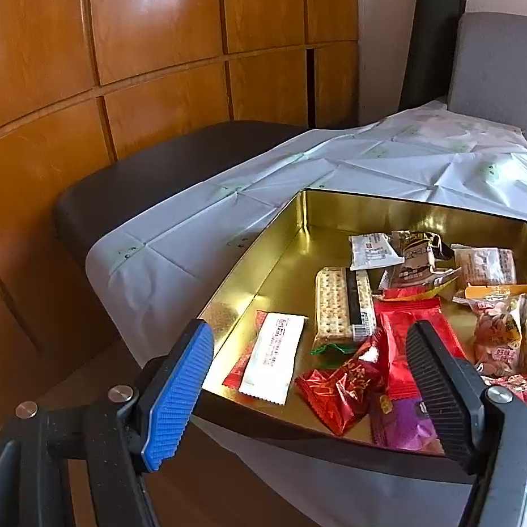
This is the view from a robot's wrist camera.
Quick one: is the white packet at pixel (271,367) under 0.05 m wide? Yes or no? Yes.
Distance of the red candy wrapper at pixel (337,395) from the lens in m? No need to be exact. 0.21 m.
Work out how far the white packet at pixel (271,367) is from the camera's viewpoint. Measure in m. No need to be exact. 0.24 m.
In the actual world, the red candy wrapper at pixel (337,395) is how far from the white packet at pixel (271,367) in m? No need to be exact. 0.05 m.
